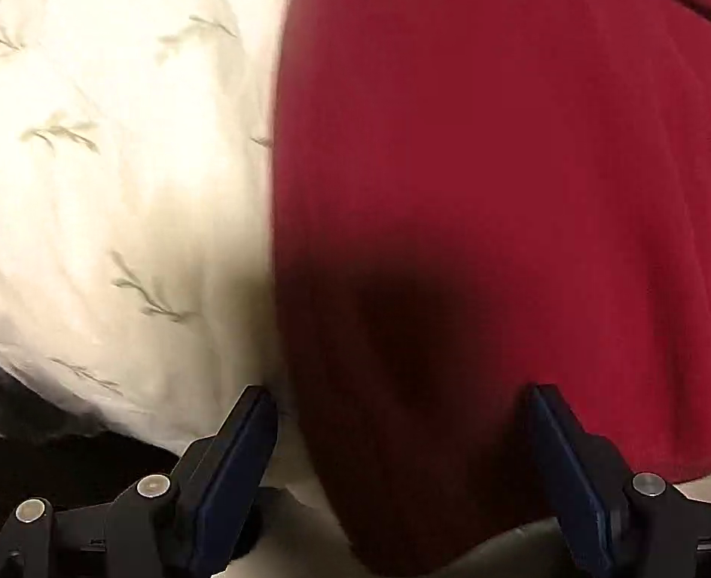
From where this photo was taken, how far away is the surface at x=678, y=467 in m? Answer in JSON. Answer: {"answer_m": 0.124}
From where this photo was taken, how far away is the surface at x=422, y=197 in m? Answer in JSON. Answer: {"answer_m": 0.121}
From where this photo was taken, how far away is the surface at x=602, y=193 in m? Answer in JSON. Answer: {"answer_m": 0.139}
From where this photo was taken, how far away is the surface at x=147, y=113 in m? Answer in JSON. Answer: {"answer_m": 0.100}
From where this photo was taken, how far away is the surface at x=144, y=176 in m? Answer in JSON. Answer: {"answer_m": 0.100}
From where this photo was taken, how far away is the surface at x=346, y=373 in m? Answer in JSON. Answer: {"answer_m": 0.109}
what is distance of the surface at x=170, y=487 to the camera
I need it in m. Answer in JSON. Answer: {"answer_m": 0.076}
